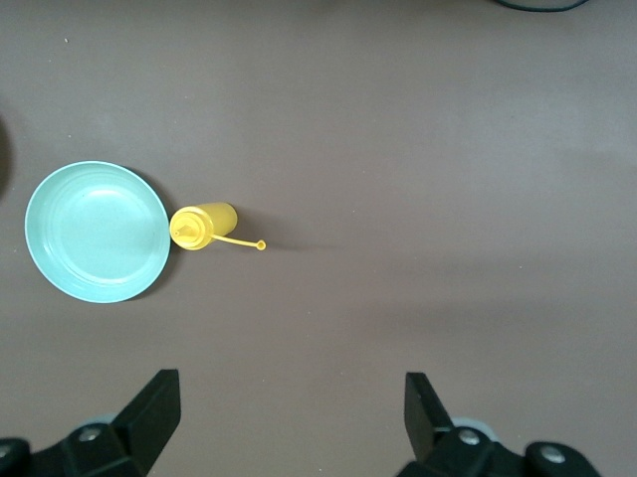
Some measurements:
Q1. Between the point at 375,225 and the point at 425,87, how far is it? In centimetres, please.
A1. roughly 20.5 centimetres

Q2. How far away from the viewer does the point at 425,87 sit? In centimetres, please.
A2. roughly 53.8 centimetres

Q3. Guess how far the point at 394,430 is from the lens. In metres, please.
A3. roughly 0.613 metres

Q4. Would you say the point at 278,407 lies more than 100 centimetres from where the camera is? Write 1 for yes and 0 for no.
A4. 0

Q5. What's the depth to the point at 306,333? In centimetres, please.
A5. roughly 58.4 centimetres

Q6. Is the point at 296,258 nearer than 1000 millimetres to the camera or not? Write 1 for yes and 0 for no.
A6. 1

